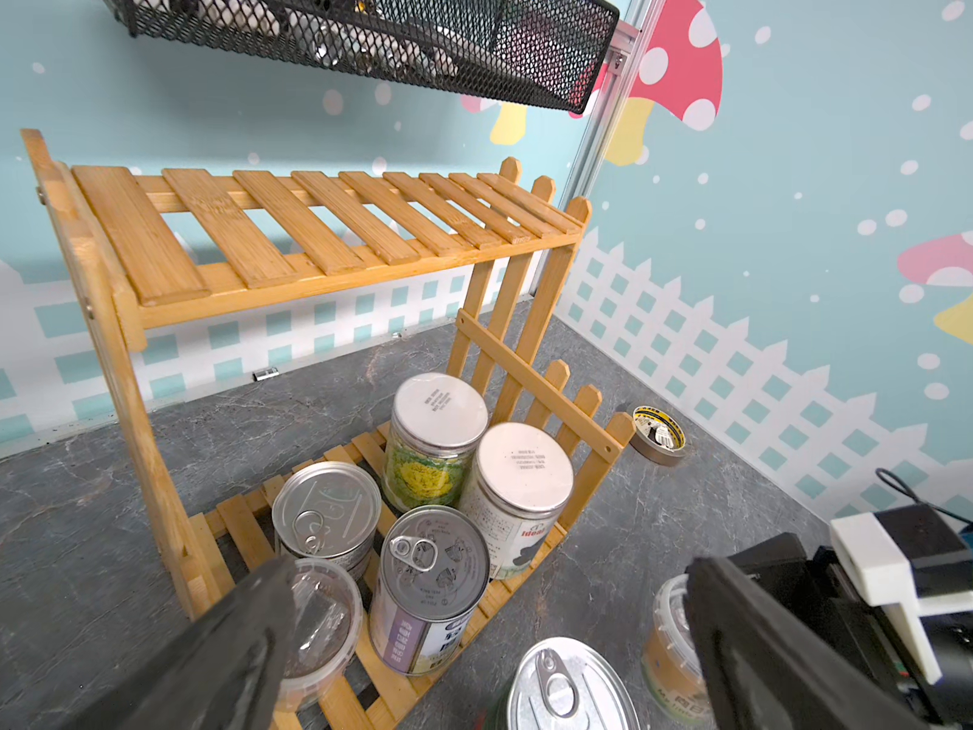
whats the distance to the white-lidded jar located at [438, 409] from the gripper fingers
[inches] 10 inches
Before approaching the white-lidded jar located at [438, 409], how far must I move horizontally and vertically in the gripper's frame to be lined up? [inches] left by 2 inches; down by 4 inches
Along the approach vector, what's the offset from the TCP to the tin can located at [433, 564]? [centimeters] 12 centimeters
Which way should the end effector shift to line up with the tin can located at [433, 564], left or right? left
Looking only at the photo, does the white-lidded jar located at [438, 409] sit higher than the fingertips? yes
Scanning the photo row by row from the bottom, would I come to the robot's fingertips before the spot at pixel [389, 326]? yes
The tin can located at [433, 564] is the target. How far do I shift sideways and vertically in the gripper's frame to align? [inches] left by 1 inch; down by 6 inches
